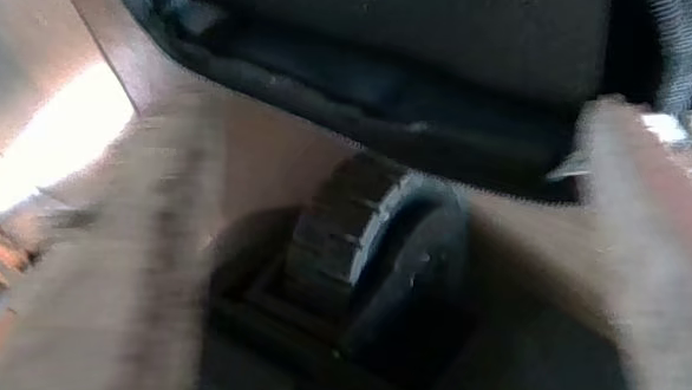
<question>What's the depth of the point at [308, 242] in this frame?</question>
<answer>48.6 centimetres, roughly.</answer>
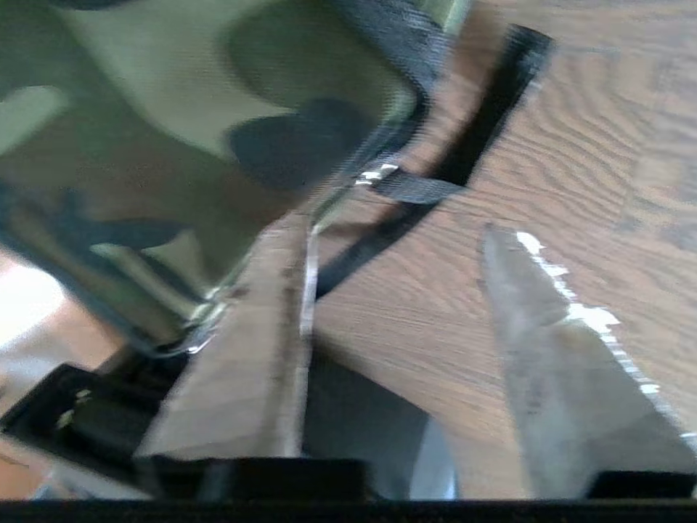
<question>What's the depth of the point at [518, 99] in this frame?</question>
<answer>27.8 centimetres, roughly.</answer>
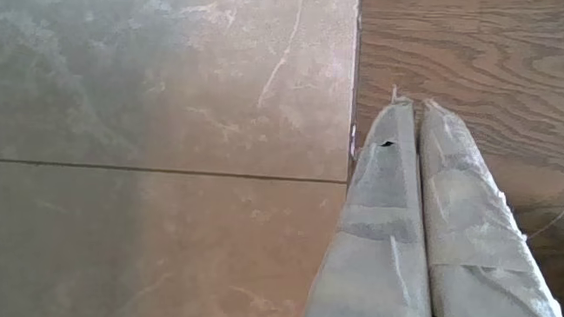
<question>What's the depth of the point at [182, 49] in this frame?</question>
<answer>60.3 centimetres, roughly.</answer>
